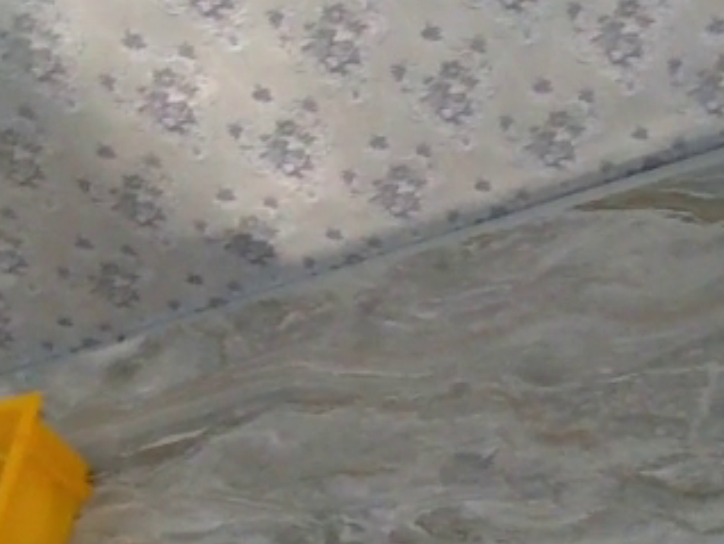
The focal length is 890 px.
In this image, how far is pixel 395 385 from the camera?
57.4 cm

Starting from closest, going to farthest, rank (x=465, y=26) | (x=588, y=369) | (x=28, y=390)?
(x=588, y=369) < (x=465, y=26) < (x=28, y=390)

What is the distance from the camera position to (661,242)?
0.578m

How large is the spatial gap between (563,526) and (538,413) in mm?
76

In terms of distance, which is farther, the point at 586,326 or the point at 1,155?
the point at 1,155

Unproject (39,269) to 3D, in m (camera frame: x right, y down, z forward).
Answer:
(-0.244, -0.001, 0.676)

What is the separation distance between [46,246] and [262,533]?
28.2 cm

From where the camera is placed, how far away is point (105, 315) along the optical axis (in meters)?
0.715

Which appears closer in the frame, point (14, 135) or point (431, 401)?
point (431, 401)

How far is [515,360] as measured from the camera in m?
0.553

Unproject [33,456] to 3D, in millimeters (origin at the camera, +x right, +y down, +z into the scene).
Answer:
(-205, 115, 549)

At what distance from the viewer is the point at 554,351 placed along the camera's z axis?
548 millimetres

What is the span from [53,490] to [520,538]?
300mm

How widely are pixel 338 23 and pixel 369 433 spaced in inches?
10.06

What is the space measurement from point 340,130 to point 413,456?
22.7 cm

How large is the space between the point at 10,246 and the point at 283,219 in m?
0.203

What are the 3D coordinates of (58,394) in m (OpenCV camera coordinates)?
(-0.234, 0.095, 0.683)

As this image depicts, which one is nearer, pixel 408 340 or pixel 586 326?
pixel 586 326

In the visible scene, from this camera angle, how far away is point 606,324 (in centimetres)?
54.9

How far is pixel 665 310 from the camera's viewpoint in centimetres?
54.0

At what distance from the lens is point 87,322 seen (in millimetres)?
718

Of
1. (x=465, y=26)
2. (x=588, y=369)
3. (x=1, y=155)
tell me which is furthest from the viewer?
(x=1, y=155)

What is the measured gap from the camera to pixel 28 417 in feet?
1.823
